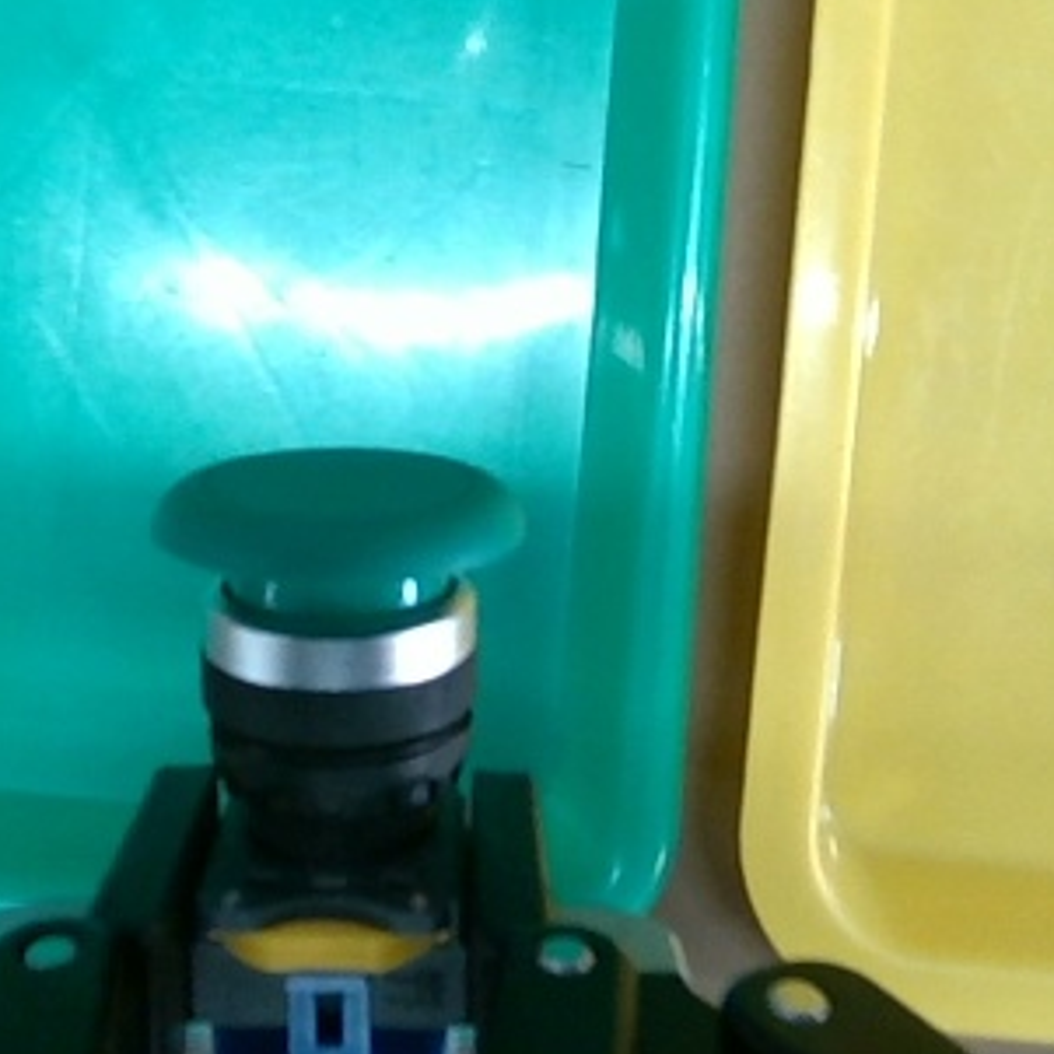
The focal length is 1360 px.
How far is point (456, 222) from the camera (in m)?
0.280
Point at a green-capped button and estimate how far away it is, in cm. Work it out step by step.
Location: (327, 541)
Endpoints: (159, 539), (519, 539)
Apparent size = 519 - 159 = 360 px
Physical size ~ 3.7 cm
Depth = focal length * physical size / apparent size = 1360 * 3.7 / 360 = 14.0 cm
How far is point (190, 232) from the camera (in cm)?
27.9
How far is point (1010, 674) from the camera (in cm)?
28.0
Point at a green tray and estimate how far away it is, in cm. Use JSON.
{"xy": [68, 8], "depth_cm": 28.0}
